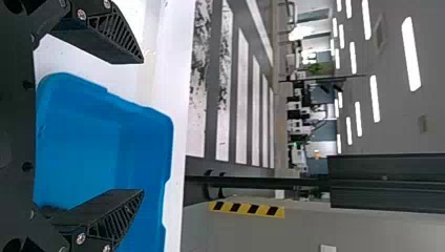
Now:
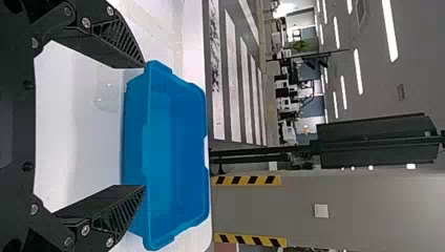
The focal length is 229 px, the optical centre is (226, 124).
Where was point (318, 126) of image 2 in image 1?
[329, 158]
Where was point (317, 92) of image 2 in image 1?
[330, 117]
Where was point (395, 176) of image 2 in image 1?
[416, 221]
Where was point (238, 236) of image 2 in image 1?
out of view
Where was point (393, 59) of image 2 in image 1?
[413, 88]
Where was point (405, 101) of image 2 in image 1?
[427, 134]
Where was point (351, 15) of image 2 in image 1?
[368, 40]
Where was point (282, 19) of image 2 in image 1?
[298, 41]
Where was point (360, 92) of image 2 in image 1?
[376, 120]
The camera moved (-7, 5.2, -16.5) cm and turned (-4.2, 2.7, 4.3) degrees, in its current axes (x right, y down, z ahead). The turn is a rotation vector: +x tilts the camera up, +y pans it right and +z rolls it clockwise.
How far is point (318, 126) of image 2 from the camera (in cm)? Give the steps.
In image 1: (329, 158)
Lens distortion: small
Corrected for the turn = (329, 158) rotated by (4.2, -2.7, -4.3) degrees = (317, 133)
Shift in y = 133 − 126 = 7 px, too small to triangulate
Estimated depth ≈ 175.0 cm
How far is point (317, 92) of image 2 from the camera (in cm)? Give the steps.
In image 1: (330, 117)
Lens distortion: small
Corrected for the turn = (330, 117) rotated by (4.2, -2.7, -4.3) degrees = (316, 93)
Shift in x = 316 − 317 = -1 px, too small to triangulate
Estimated depth ≈ 886.4 cm
